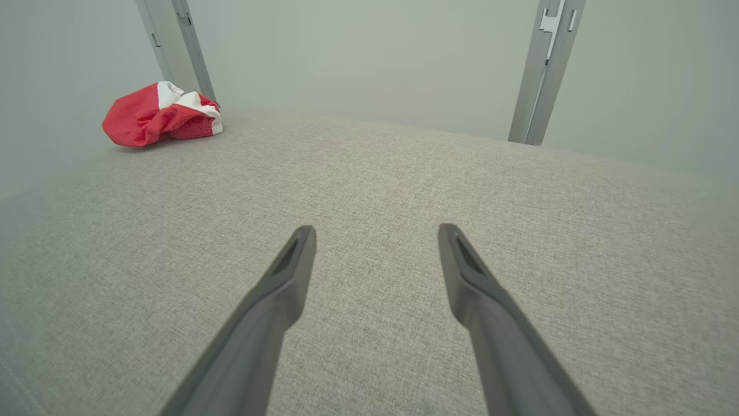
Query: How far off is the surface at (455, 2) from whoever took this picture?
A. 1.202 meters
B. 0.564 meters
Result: B
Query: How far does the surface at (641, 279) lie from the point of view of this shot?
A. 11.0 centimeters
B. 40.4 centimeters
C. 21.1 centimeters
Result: C
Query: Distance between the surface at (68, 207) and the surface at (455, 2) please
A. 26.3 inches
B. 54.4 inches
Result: A
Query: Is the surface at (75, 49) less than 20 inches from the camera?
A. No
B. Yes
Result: A
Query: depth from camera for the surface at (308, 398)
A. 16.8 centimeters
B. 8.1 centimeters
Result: A
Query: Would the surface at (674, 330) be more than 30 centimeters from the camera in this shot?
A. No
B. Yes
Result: A
